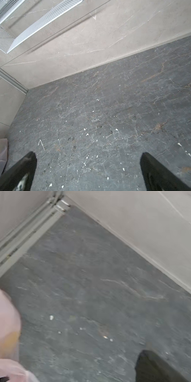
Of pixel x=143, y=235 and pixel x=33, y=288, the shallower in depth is pixel x=33, y=288.
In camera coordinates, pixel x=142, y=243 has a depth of 0.792 m.
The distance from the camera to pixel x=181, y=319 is 0.743 m.
